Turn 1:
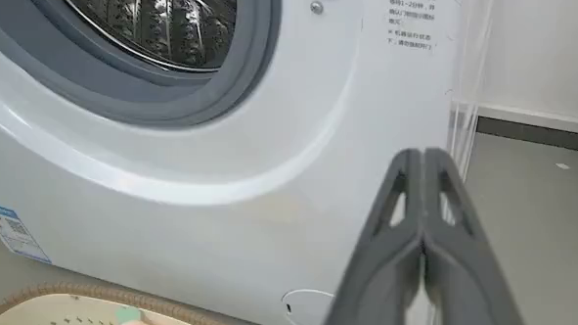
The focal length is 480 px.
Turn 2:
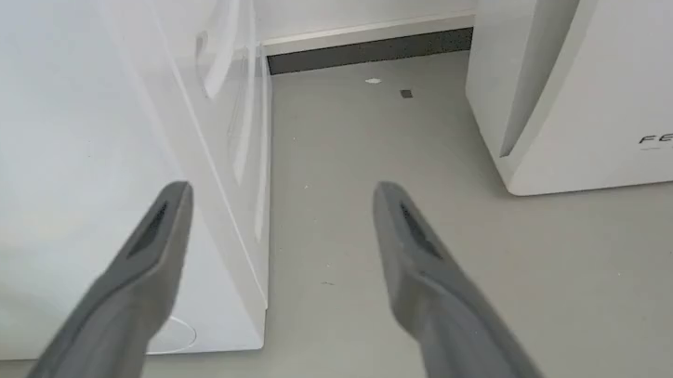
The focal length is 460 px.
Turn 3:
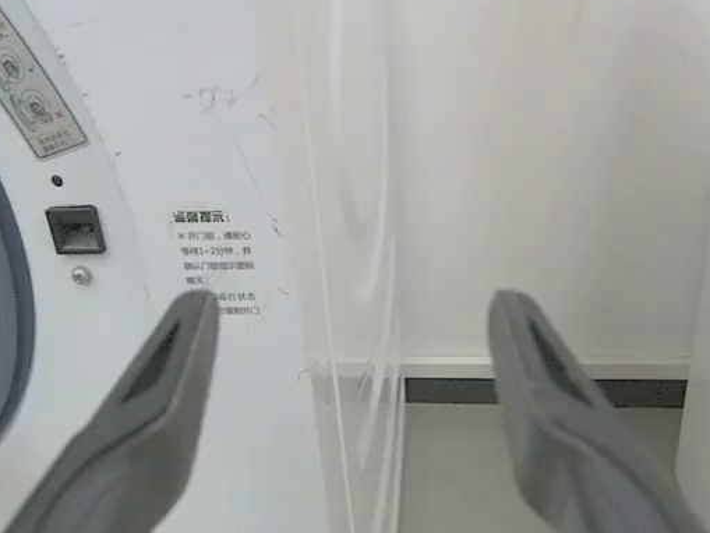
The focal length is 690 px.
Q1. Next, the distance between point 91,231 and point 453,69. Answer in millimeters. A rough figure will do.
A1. 526 mm

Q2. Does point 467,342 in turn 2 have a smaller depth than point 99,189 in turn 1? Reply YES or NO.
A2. YES

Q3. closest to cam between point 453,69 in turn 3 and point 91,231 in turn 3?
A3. point 91,231 in turn 3

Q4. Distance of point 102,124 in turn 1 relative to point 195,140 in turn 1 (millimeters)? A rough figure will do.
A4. 109 mm

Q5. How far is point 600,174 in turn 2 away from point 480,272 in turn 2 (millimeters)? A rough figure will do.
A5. 180 mm

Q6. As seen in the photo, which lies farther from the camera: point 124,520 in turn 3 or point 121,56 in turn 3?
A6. point 121,56 in turn 3

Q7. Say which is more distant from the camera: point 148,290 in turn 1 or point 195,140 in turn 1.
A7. point 148,290 in turn 1

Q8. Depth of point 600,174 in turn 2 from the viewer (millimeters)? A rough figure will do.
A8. 563 mm

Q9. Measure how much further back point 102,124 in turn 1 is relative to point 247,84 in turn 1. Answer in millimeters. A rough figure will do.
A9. 126 mm

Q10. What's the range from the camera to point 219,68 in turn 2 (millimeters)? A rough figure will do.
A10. 395 mm

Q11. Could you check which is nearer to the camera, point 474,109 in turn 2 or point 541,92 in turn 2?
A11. point 541,92 in turn 2

